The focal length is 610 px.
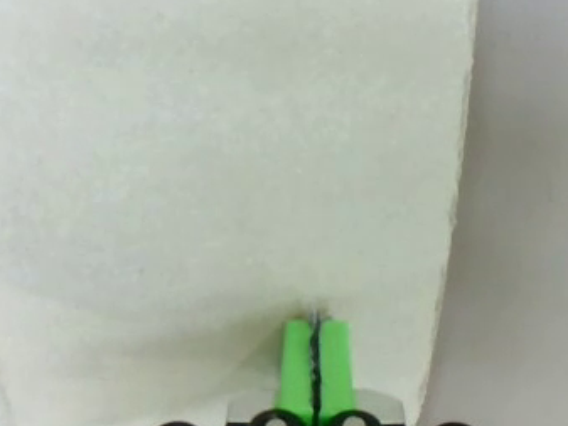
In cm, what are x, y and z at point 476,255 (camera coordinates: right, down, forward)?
(6.8, 1.5, 20.5)

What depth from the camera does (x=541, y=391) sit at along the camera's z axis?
0.719 ft

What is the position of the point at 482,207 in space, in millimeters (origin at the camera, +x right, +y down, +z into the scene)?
(68, -1, 198)

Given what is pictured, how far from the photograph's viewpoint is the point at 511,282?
205 mm

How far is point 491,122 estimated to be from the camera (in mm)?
187

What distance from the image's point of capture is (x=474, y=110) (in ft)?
0.614

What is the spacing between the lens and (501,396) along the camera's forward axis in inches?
8.79

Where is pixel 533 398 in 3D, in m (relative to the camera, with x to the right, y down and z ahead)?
(0.100, 0.075, 0.221)

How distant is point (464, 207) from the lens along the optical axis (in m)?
0.200

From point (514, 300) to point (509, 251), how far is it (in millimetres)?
20

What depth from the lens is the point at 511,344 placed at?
21.4 cm

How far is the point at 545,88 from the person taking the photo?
180 millimetres

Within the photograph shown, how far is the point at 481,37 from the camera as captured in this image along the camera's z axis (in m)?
0.178
